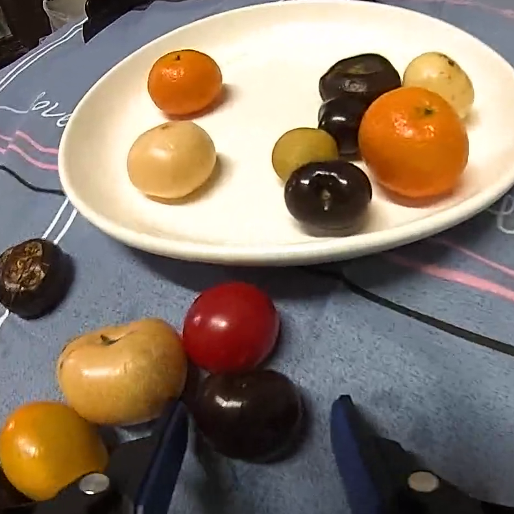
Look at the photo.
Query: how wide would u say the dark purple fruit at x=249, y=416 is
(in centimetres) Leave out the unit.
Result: 3.3
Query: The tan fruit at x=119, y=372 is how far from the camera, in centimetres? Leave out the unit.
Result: 11.7
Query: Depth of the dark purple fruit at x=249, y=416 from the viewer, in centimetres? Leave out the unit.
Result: 11.0
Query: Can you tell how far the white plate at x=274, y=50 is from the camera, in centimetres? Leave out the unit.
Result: 24.4
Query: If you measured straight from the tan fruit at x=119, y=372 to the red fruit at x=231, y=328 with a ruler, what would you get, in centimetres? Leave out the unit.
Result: 3.8
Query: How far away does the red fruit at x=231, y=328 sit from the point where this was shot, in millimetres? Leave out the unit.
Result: 124
